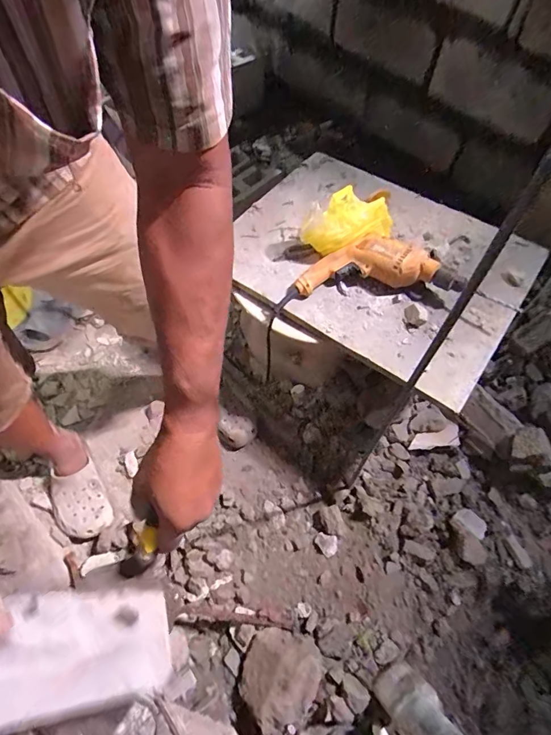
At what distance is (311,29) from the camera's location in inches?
62.23

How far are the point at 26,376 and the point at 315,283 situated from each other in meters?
0.576

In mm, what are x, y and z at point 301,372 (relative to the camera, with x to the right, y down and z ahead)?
(70, 15, 1108)

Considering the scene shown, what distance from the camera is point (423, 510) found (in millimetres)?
931

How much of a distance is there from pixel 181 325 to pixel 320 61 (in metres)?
1.698

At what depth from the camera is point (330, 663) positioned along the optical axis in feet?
2.486

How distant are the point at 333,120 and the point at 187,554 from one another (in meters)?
1.562

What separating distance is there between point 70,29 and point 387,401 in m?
0.915

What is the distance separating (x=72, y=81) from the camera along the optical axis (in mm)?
232

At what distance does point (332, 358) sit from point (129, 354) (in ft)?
1.889

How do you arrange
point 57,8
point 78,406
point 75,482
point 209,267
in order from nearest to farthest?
point 57,8
point 209,267
point 75,482
point 78,406

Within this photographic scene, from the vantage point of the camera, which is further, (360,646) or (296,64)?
(296,64)

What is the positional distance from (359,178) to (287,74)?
3.236 ft

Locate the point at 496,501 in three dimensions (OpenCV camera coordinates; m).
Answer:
(0.517, 0.315, 0.956)

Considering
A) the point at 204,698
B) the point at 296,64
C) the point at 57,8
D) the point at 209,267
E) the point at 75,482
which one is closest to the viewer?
the point at 57,8

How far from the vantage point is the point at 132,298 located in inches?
25.73

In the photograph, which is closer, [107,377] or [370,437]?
[370,437]

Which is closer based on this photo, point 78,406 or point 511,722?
point 511,722

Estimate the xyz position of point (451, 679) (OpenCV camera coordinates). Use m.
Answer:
(0.362, 0.640, 0.838)

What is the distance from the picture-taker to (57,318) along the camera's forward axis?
117.7 centimetres

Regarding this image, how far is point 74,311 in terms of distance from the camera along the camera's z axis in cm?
120.1

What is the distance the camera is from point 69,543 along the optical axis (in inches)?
35.77

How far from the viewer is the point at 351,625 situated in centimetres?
80.0
